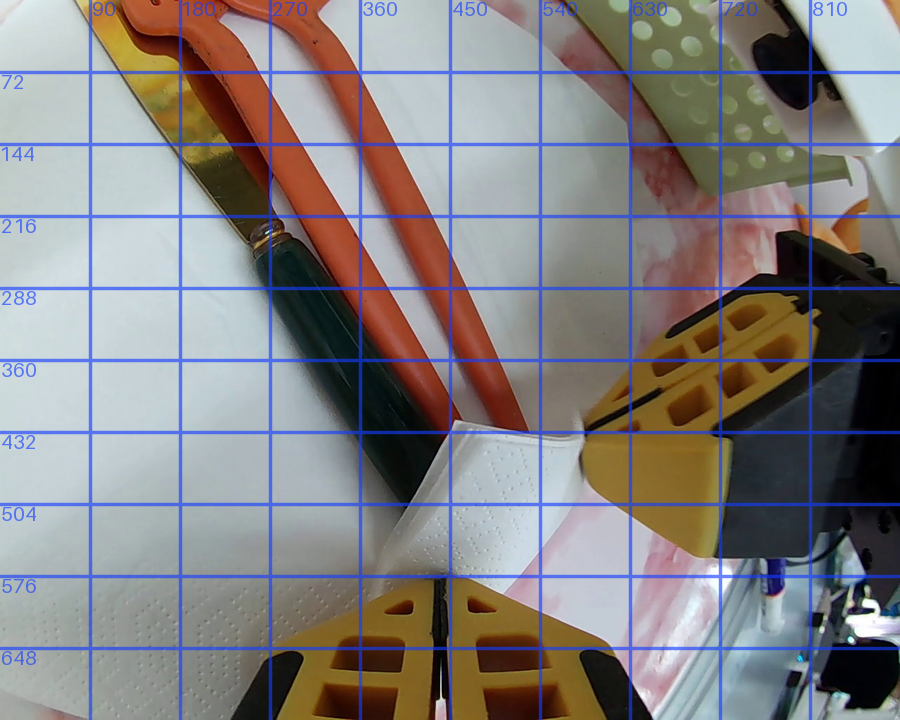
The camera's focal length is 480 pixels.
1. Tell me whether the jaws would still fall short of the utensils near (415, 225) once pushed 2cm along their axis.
yep
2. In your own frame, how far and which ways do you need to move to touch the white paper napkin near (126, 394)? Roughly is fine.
left 5cm, then up 5cm, then back 0cm
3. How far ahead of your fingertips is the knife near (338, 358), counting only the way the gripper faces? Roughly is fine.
roughly 1cm
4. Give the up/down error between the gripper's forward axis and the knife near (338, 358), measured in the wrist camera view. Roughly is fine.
up 5cm
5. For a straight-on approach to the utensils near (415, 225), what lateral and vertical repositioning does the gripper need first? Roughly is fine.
right 0cm, then up 6cm
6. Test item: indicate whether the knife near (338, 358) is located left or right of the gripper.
left
